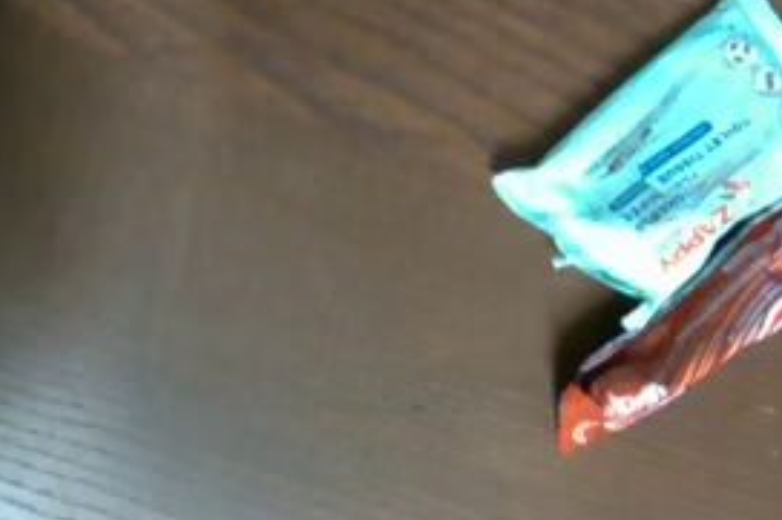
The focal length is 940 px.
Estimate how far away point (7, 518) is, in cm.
34.4
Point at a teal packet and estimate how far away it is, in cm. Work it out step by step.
Position in the image: (725, 130)
Endpoints: (623, 86), (738, 226)
Span in pixels = sqrt((738 - 623)**2 + (226 - 86)**2) = 181 px
Real span ~ 6.6 cm
Depth = focal length * real span / span in pixels = 940 * 6.6 / 181 = 34.3 cm
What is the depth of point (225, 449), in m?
0.35
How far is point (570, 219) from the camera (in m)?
0.34
